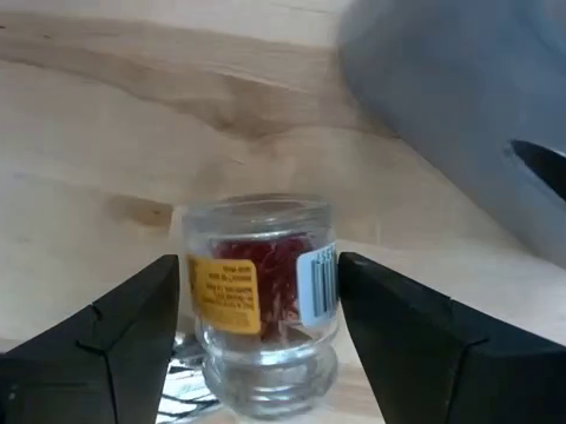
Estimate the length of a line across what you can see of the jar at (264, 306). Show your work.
Real span ≈ 3.8 cm
Endpoints: (194, 314), (337, 299)
Span in pixels = √((337 - 194)² + (314 - 299)²) = 144 px
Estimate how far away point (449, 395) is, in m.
0.061
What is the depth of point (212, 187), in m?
0.128
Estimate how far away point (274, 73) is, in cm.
12.2
